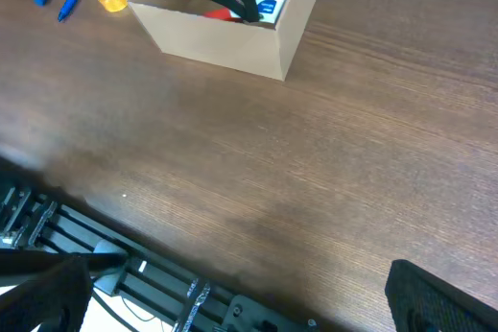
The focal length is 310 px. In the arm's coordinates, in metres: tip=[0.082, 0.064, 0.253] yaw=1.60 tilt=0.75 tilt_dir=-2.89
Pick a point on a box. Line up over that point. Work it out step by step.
Box: pixel (248, 48)
Going straight down, the gripper lands at: (287, 258)
Gap right in the picture ≈ -0.036 m
Gap up in the picture ≈ 0.241 m
Picture right, in the arm's axes = (cos(yaw), sin(yaw)) = (cos(1.60), sin(1.60)) = (-0.029, 1.000)
Picture up, in the arm's axes = (-sin(yaw), cos(yaw)) = (-1.000, -0.029)
Move = gap right × picture right + gap up × picture up = -0.036 × (-0.029, 1.000) + 0.241 × (-1.000, -0.029) = (-0.240, -0.043) m
Target = tip + move = (0.082, 0.064) + (-0.240, -0.043) = (-0.158, 0.021) m
Length of the move = √((-0.240)² + (-0.043)²) = 0.244 m
Lined up already (within 0.02 m)? 0.244 ≥ 0.02, so no
